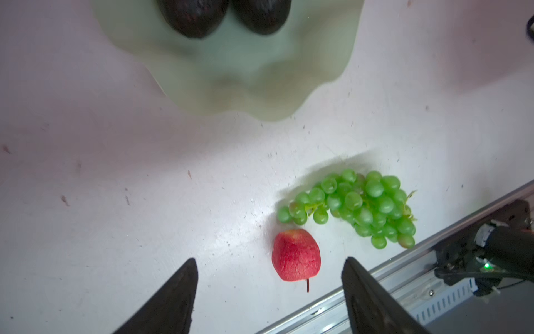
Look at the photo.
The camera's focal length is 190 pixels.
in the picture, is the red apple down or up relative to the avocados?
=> down
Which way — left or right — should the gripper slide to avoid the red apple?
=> left
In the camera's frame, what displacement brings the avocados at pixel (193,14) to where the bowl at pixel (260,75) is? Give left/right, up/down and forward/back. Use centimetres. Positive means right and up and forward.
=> 5.4, -2.2, 5.7
